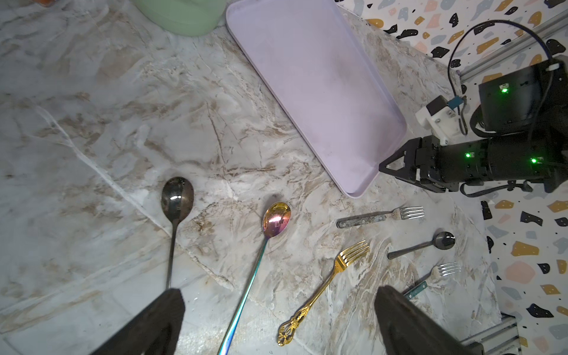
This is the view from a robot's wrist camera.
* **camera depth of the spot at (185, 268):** 0.249 m
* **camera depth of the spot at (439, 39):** 0.557 m
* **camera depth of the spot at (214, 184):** 0.278 m
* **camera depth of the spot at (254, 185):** 0.299 m
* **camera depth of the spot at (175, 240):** 0.250 m
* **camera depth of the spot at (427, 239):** 0.458 m
